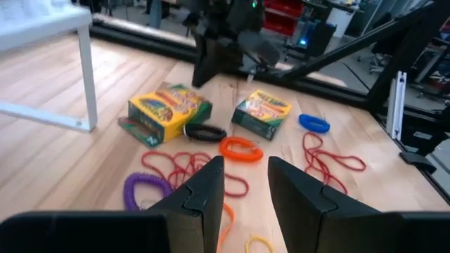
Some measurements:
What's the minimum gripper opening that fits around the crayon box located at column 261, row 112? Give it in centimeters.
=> 7.2 cm
